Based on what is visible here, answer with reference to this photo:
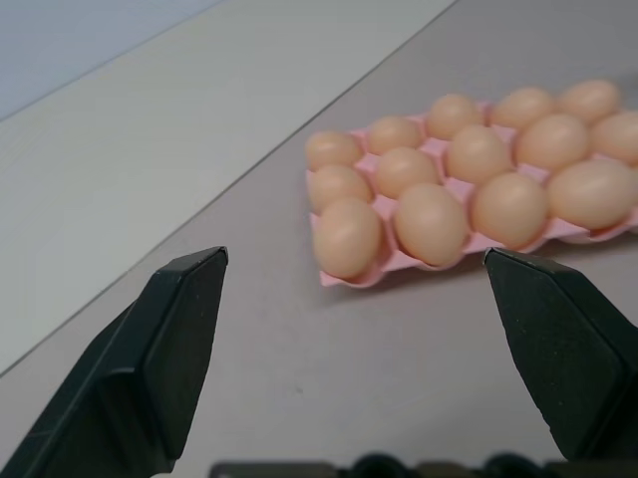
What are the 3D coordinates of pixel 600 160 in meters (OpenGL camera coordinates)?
(0.155, 0.044, -0.213)

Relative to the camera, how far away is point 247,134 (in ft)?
1.232

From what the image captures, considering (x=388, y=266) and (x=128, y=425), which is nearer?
(x=128, y=425)

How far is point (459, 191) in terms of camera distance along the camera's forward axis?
0.761 feet

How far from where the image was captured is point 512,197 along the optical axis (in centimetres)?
20.8

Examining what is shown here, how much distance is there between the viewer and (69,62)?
54.5cm

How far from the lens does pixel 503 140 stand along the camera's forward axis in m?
0.254

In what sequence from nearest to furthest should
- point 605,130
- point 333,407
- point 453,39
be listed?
point 333,407 < point 605,130 < point 453,39

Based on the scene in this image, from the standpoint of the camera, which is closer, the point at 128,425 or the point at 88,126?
the point at 128,425

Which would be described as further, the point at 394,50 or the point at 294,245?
the point at 394,50

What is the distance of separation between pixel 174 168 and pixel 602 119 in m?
0.336

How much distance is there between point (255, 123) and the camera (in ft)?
1.270

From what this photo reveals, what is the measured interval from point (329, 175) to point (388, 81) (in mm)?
207

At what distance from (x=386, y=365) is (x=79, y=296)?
21.9 centimetres

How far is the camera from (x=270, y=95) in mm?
422

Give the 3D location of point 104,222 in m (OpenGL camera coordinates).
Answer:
(-0.181, 0.016, -0.326)

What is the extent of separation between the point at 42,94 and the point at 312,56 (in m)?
0.382

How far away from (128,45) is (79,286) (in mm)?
477

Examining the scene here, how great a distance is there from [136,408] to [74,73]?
648mm

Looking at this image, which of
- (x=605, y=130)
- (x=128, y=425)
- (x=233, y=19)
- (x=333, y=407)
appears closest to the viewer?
(x=128, y=425)

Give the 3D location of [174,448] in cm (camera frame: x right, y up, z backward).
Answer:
(-2.6, -3.7, -6.9)

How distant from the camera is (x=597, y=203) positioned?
0.653 feet

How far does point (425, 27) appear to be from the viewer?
1.551 feet
